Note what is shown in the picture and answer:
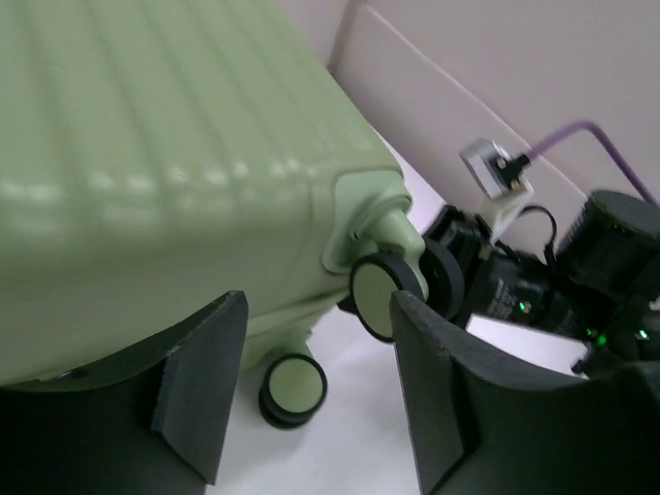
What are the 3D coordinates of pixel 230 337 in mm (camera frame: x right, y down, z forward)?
(-33, 27, 129)

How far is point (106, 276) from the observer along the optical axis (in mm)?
168

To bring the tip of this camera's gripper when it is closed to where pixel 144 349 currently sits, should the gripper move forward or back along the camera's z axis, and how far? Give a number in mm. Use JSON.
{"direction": "back", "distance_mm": 60}

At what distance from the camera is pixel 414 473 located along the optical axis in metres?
0.380

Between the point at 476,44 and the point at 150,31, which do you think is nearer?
the point at 150,31

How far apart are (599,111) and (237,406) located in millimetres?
575

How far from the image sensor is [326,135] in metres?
0.235

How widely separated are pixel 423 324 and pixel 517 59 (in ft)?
2.042

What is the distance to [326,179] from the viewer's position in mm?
218

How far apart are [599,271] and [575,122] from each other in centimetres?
37.3

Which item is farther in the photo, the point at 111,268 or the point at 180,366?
the point at 111,268

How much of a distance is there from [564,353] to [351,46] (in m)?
0.677

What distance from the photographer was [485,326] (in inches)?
21.35

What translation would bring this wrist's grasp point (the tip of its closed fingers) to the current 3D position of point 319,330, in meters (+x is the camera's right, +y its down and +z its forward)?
(-0.009, 0.068, 0.292)

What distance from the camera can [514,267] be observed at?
29.8cm

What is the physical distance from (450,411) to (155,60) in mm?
234

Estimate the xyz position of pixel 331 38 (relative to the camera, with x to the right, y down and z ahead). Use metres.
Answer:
(-0.003, -0.420, 0.785)

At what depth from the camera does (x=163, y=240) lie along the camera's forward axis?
0.171 metres

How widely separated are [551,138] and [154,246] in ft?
1.940

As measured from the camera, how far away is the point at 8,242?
0.137 m

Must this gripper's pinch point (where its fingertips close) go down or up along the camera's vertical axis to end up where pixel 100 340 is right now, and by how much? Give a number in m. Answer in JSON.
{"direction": "down", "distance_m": 0.027}

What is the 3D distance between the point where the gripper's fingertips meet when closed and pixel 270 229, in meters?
0.067

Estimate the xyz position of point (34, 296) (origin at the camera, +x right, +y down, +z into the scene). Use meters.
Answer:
(-0.117, 0.017, 0.156)

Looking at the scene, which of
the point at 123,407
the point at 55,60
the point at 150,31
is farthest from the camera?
the point at 150,31

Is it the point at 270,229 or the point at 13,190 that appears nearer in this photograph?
the point at 13,190

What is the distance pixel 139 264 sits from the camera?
17.2cm

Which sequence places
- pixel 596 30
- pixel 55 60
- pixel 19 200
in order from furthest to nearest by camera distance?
pixel 596 30 → pixel 55 60 → pixel 19 200
